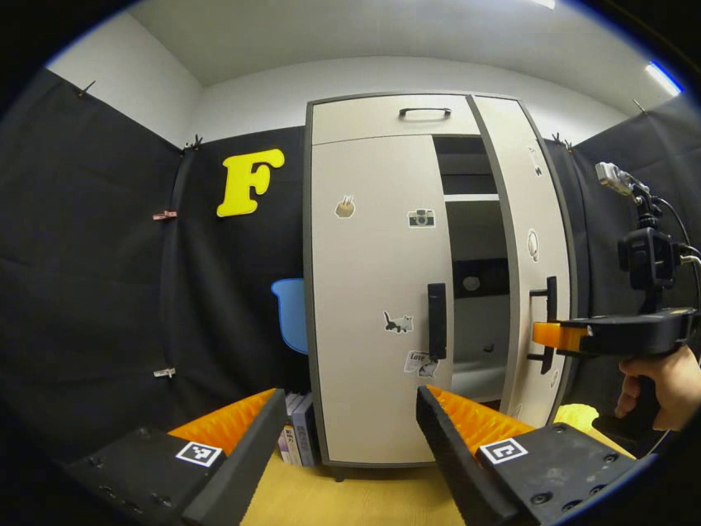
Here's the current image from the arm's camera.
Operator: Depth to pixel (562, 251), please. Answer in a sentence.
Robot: From where the picture was taken, pixel (562, 251) is about 0.389 meters away.
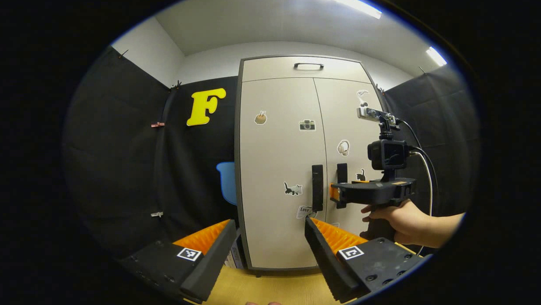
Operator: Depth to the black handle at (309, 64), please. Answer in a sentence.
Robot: From where the picture was taken, the black handle at (309, 64) is about 0.439 meters away.
